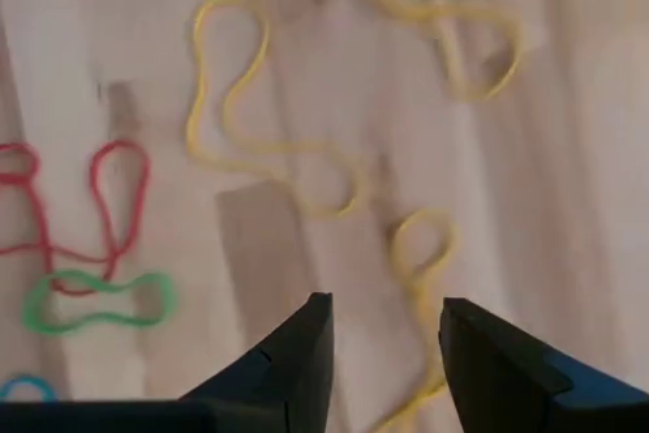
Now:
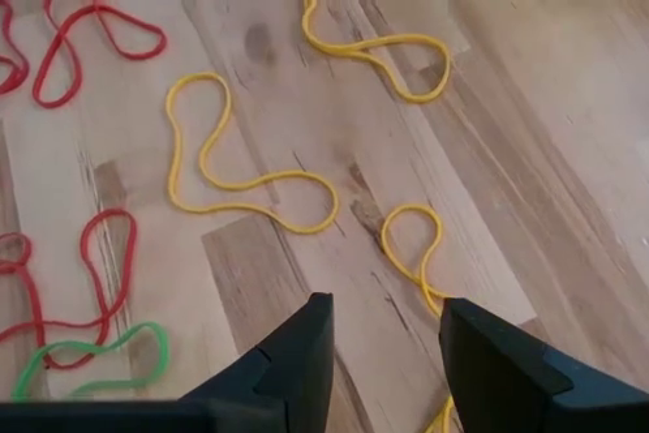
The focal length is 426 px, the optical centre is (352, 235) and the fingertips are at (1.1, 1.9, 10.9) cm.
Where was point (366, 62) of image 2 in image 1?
[428, 34]
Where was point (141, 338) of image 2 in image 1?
[147, 283]
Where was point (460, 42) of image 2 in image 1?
[536, 33]
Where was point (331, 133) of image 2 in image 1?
[369, 111]
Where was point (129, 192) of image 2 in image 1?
[144, 124]
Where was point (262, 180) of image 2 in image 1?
[285, 147]
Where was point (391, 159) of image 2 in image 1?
[424, 156]
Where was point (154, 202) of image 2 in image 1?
[169, 142]
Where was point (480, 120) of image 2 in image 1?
[527, 130]
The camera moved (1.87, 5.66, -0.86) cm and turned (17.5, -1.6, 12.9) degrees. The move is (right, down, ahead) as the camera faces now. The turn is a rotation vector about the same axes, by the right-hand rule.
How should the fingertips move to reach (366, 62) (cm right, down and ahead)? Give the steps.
In image 1: (428, 34)
Lens distortion: small
With the camera's turn undone = (428, 34) rotated by (-17.5, 1.6, -12.9) degrees = (404, 164)
Shift in y = 164 − 62 = 102 px
Pixels from centre = 164 − 235 = -71 px
Depth = (focal length × move down − pixels from centre × move ahead) / shift = (426 × 5.66 − (-71) × (-0.86)) / 102 = (2411.16 − 61.06) / 102 = 2350.1 / 102 = 23.0 cm
Right of the camera = (x − centre x) × depth / focal length = (366 − 352) × 23.0 / 426 = 0.8 cm
Down from the camera = (y − centre y) × depth / focal length = (62 − 235) × 23.0 / 426 = -9.3 cm
From the fingertips = (right, down, depth) − fingertips = (0.8, -9.3, 23.0) − (1.1, 1.9, 10.9) = (-0.3, -11.2, 12.1) cm
Between the fingers? no
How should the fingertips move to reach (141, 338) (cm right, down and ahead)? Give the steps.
In image 1: (147, 283)
Lens distortion: small
With the camera's turn undone = (147, 283) rotated by (-17.5, 1.6, -12.9) degrees = (174, 471)
Shift in y = 471 − 338 = 133 px
Pixels from centre = 471 − 235 = 236 px
Depth = (focal length × move down − pixels from centre × move ahead) / shift = (426 × 5.66 − 236 × (-0.86)) / 133 = (2411.16 − (-202.96)) / 133 = 2614.12 / 133 = 19.7 cm
Right of the camera = (x − centre x) × depth / focal length = (141 − 352) × 19.7 / 426 = -9.8 cm
Down from the camera = (y − centre y) × depth / focal length = (338 − 235) × 19.7 / 426 = 4.8 cm
From the fingertips = (right, down, depth) − fingertips = (-9.8, 4.8, 19.7) − (1.1, 1.9, 10.9) = (-10.9, 2.9, 8.8) cm
Between the fingers? no
